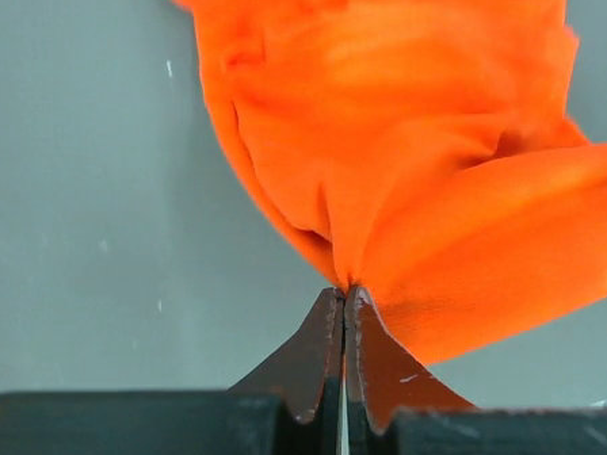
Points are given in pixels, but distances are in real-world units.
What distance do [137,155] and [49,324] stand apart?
93 millimetres

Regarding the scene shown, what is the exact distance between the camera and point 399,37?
25.4cm

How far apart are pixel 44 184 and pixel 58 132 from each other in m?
0.03

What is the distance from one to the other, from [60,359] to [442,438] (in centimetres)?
27.1

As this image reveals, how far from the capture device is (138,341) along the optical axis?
270 mm

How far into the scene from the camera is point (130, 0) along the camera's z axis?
258 mm

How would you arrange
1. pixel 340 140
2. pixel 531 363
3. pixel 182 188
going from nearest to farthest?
pixel 340 140 < pixel 182 188 < pixel 531 363

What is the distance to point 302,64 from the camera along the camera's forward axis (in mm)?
251

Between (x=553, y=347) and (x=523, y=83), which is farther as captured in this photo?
(x=553, y=347)

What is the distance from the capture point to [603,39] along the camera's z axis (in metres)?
0.29

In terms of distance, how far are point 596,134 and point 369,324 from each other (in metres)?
0.25

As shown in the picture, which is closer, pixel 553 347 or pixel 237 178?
pixel 237 178

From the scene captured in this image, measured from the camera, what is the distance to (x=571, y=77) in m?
0.29

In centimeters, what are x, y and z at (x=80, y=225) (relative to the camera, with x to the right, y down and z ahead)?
(-10.7, -0.1, 26.2)

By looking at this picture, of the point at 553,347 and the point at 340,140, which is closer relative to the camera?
the point at 340,140

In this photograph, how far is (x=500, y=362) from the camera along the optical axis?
11.74 inches

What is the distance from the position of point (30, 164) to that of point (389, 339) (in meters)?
0.22

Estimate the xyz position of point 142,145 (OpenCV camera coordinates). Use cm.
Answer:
(-7.8, -4.0, 26.3)

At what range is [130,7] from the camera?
258mm

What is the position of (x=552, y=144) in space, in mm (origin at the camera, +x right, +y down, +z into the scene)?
(132, -44, 271)

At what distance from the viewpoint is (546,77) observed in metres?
0.28

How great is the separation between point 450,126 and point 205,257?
137 millimetres

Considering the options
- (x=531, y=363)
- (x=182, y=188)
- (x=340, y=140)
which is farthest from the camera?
(x=531, y=363)
